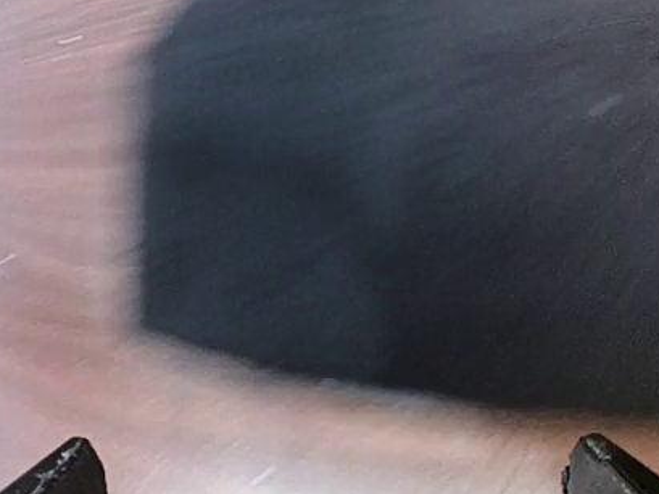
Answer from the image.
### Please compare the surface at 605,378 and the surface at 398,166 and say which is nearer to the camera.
Looks like the surface at 605,378.

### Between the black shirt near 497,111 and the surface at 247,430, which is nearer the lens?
The closer one is the black shirt near 497,111.

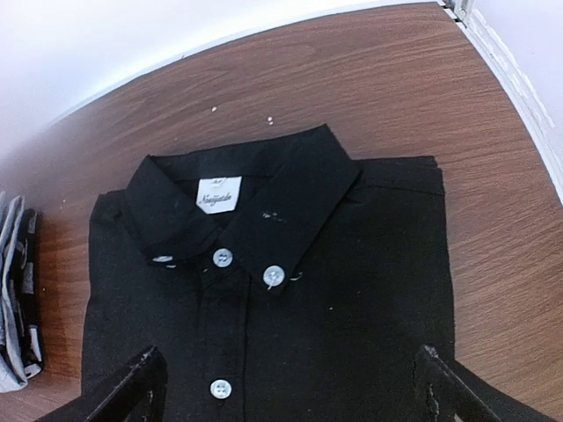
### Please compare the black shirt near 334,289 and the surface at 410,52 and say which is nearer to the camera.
Looks like the black shirt near 334,289.

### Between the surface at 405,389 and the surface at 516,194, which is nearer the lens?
The closer one is the surface at 405,389.

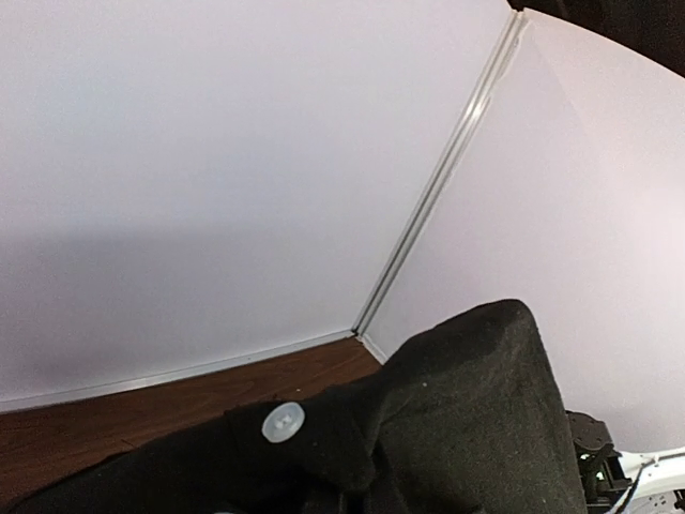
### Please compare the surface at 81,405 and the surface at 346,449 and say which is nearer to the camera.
Looks like the surface at 346,449.

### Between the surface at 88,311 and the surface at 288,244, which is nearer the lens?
The closer one is the surface at 88,311.

